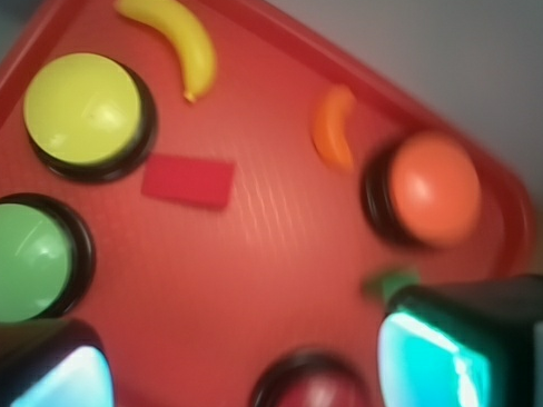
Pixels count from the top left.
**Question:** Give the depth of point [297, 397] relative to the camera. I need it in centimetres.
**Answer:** 23.5cm from the camera.

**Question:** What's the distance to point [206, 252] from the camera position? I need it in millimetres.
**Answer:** Maybe 257mm.

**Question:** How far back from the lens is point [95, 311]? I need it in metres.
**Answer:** Close to 0.235m.

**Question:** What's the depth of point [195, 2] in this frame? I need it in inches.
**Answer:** Its depth is about 10.9in.

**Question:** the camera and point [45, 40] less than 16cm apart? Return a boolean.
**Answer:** False

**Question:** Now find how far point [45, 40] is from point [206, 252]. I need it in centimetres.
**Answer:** I get 18.8cm.

